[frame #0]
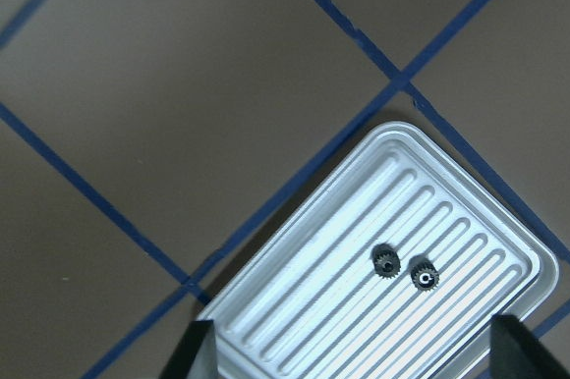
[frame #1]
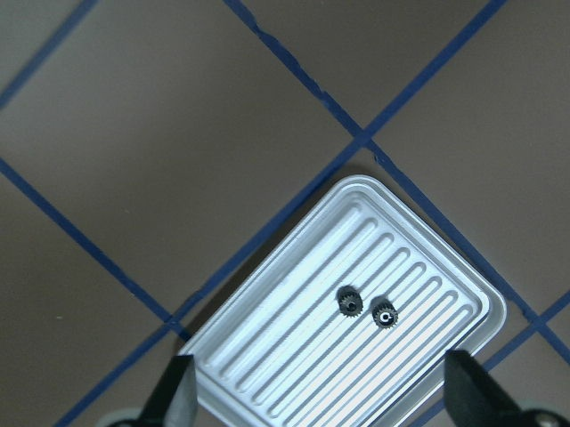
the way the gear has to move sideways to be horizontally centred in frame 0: left.
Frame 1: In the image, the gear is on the right.
